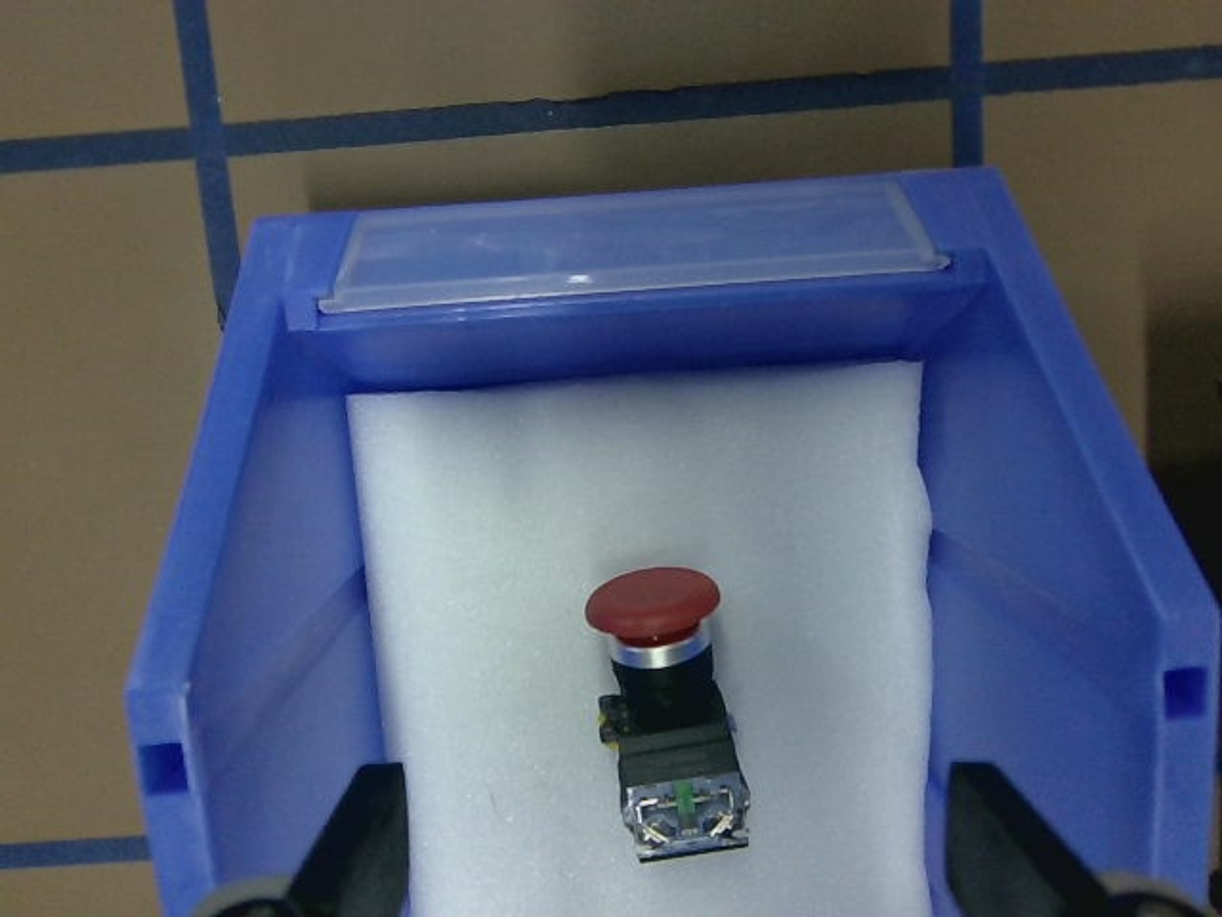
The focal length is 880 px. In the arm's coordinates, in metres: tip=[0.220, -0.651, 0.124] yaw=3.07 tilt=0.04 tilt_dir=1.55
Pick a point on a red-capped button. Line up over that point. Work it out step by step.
Red-capped button: at (659, 602)
Spot straight below the gripper: (660, 626)
Offset right in the image ≈ 0.001 m
Offset up in the image ≈ 0.005 m
Image right, in the arm's axes = (cos(yaw), sin(yaw)) = (cos(3.07), sin(3.07)) = (-0.997, 0.072)
Image up, in the arm's axes = (-sin(yaw), cos(yaw)) = (-0.072, -0.997)
Move = offset right × image right + offset up × image up = 0.001 × (-0.997, 0.072) + 0.005 × (-0.072, -0.997) = (-0.001, -0.005) m
New position = tip + move = (0.220, -0.651) + (-0.001, -0.005) = (0.219, -0.656) m
Length of the move = √((-0.001)² + (-0.005)²) = 0.005 m
Lined up already (within 0.02 m)? 0.005 < 0.02, so yes
